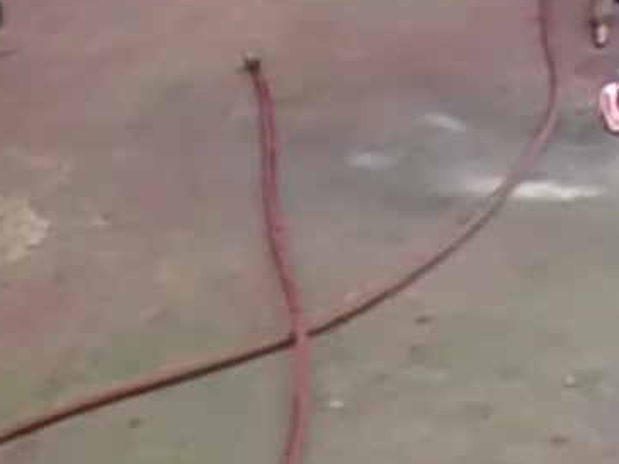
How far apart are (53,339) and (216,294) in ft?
0.613

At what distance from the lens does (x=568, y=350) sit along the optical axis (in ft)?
4.327

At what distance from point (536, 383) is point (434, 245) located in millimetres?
305

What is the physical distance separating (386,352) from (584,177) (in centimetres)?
47.4

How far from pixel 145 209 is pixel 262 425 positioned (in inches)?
17.64

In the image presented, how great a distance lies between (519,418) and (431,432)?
8.2 cm

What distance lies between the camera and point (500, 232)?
1563mm

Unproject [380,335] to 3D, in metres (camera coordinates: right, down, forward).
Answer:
(0.073, 0.108, 1.372)

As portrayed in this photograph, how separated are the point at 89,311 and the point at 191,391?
9.08 inches

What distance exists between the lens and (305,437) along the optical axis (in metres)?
1.247

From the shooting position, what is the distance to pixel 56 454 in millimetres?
1225

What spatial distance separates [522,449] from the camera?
1199mm

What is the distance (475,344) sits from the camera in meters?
1.353

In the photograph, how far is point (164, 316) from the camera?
56.86 inches

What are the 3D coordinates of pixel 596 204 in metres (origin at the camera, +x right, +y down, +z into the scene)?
(0.348, -0.031, 1.645)

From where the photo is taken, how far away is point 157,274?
4.957ft

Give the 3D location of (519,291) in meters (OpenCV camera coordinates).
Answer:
(0.224, 0.065, 1.428)

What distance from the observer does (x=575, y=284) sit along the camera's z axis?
1427 mm
